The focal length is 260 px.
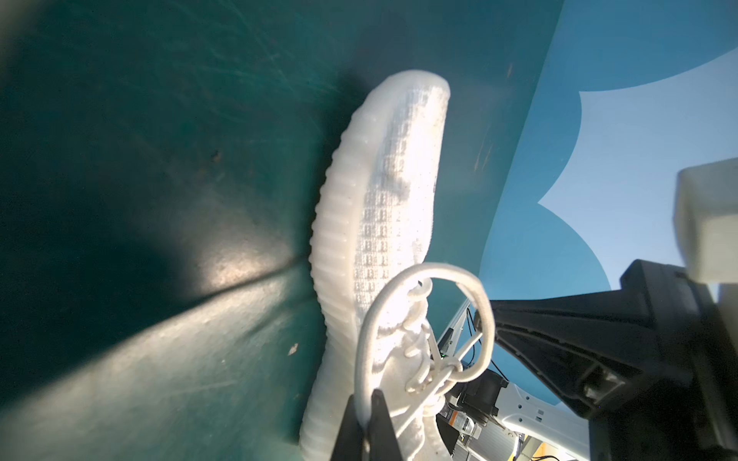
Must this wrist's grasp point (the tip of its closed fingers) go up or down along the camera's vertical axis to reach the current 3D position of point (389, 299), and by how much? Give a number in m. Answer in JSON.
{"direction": "up", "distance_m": 0.033}

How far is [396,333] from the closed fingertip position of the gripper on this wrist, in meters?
0.04

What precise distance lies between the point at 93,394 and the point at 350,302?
86mm

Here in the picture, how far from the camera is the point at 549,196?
1.906 feet

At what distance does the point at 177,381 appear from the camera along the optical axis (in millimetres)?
93

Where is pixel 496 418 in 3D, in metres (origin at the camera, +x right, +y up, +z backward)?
(0.223, -0.268, -0.435)

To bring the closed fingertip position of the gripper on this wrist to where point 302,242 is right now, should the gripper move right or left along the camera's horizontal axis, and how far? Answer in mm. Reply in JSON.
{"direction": "left", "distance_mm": 28}

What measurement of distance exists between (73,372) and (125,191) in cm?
4.7

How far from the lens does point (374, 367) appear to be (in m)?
0.13

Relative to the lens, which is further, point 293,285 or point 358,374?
point 293,285

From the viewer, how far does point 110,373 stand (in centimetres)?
7.5

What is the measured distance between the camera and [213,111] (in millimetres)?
74

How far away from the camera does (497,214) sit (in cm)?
65.5

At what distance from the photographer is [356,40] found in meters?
0.11

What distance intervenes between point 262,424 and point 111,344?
0.321ft

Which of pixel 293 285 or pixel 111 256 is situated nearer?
pixel 111 256

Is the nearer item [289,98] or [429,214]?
[289,98]

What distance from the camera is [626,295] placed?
143 millimetres

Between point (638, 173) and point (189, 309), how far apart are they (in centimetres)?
72.9

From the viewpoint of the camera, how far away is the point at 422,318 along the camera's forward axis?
0.14 m

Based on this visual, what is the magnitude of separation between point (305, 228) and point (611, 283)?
74.5cm

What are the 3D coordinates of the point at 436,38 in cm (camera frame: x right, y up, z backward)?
(4.4, 11.8, -15.6)

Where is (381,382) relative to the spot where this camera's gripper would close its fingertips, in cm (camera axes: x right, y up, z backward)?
(1.0, -1.8, -4.6)

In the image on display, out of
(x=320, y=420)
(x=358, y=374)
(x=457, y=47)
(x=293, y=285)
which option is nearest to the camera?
(x=358, y=374)

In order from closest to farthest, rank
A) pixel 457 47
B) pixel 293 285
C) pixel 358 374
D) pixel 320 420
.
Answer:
1. pixel 358 374
2. pixel 293 285
3. pixel 320 420
4. pixel 457 47

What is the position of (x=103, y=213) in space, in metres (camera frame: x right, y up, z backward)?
(-0.063, 0.008, -0.063)

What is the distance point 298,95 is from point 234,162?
0.03 m
